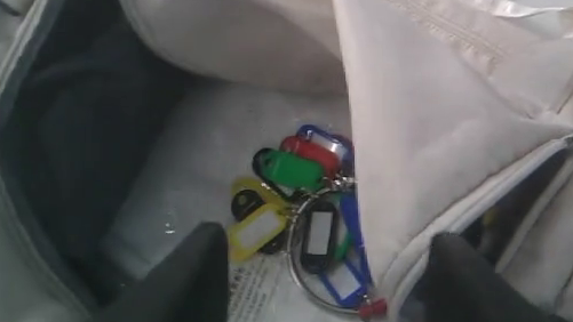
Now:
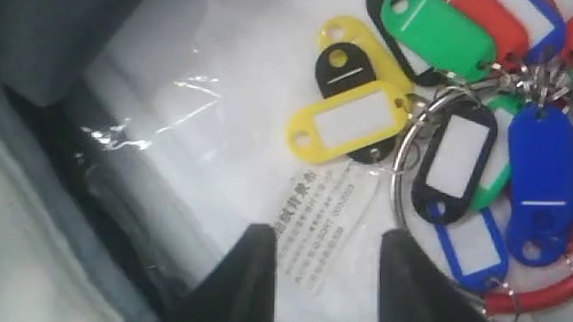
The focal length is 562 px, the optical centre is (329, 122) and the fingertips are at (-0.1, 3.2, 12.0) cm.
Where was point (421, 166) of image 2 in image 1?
[302, 243]
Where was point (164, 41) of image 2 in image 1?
[145, 218]
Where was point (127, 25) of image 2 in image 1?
[125, 215]
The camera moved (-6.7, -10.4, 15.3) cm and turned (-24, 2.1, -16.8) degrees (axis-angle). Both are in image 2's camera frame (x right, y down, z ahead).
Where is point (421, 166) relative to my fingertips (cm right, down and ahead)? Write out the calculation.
Match in image 1: (302, 243)
Lens distortion: small
Corrected for the turn = (302, 243) rotated by (24, -2.1, 16.8) degrees = (282, -9)
Shift in y = -9 - 166 = -175 px
Pixels from centre = -9 - 122 = -131 px
Depth = (focal length × move down - pixels from centre × move ahead) / shift = (562 × (-10.4) - (-131) × 15.3) / (-175) = (-5844.8 - (-2004.3)) / (-175) = -3840.5 / (-175) = 21.9 cm
Right of the camera = (x - centre x) × depth / focal length = (421 - 329) × 21.9 / 562 = 3.6 cm
Down from the camera = (y - centre y) × depth / focal length = (166 - 122) × 21.9 / 562 = 1.7 cm
Offset = (right, down, depth) - fingertips = (3.6, 1.7, 21.9) - (-0.1, 3.2, 12.0) = (3.7, -1.5, 9.9) cm
Would closing now pinch that exact spot? no
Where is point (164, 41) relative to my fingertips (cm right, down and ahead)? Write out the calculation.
Match in image 1: (145, 218)
Lens distortion: small
Corrected for the turn = (145, 218) rotated by (24, -2.1, 16.8) degrees = (129, -83)
Shift in y = -83 - 41 = -124 px
Pixels from centre = -83 - 122 = -205 px
Depth = (focal length × move down - pixels from centre × move ahead) / shift = (562 × (-10.4) - (-205) × 15.3) / (-124) = (-5844.8 - (-3136.5)) / (-124) = -2708.3 / (-124) = 21.8 cm
Right of the camera = (x - centre x) × depth / focal length = (164 - 329) × 21.8 / 562 = -6.4 cm
Down from the camera = (y - centre y) × depth / focal length = (41 - 122) × 21.8 / 562 = -3.1 cm
Offset = (right, down, depth) - fingertips = (-6.4, -3.1, 21.8) - (-0.1, 3.2, 12.0) = (-6.3, -6.3, 9.8) cm
Would closing now pinch that exact spot? no
